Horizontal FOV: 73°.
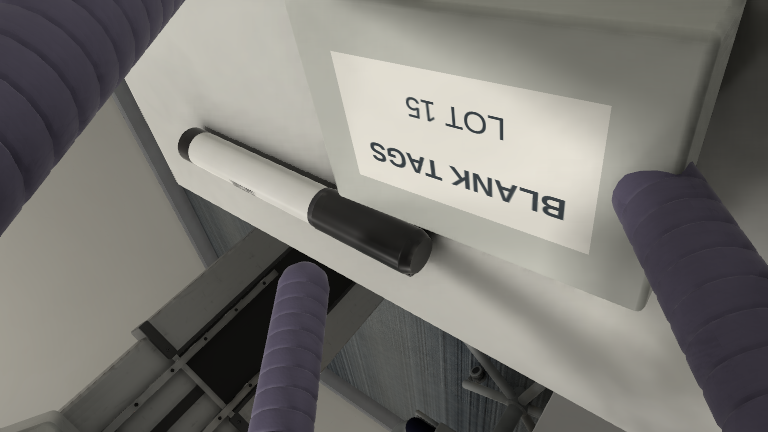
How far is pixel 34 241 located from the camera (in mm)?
2382

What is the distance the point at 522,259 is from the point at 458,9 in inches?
2.62

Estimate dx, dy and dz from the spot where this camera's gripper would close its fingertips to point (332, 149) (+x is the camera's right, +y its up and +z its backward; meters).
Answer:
(-0.011, -0.003, -0.020)

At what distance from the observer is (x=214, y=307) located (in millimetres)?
776

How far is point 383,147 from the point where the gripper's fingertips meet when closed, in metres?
0.008

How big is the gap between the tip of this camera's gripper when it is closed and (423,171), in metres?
0.019

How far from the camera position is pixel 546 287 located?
17.2cm

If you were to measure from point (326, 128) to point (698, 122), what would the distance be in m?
0.097

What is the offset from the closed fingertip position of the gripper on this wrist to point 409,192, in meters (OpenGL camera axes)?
(0.012, -0.017, -0.010)

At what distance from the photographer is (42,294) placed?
2.507 metres

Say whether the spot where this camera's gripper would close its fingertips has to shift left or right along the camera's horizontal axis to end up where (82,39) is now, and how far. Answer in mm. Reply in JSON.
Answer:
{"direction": "left", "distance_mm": 31}

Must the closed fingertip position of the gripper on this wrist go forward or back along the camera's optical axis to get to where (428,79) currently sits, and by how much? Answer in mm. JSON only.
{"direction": "back", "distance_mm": 21}

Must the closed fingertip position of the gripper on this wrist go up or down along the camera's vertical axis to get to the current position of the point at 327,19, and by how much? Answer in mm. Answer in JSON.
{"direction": "up", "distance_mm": 24}

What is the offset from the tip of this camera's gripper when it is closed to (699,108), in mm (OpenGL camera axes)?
(57, -6, 52)

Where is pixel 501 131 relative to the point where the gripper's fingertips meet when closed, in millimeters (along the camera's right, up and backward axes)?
(30, -5, 25)

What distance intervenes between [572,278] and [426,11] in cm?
7.3

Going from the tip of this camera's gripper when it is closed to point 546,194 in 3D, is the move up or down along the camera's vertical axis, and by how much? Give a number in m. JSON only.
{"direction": "down", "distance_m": 0.019}

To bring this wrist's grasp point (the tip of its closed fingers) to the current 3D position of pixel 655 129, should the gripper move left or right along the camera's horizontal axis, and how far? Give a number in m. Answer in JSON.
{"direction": "right", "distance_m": 0.053}

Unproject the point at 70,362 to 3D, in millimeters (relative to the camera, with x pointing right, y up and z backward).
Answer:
(-1678, -784, -2772)

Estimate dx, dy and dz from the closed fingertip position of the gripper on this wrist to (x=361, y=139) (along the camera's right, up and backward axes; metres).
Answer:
(-0.002, -0.002, -0.008)
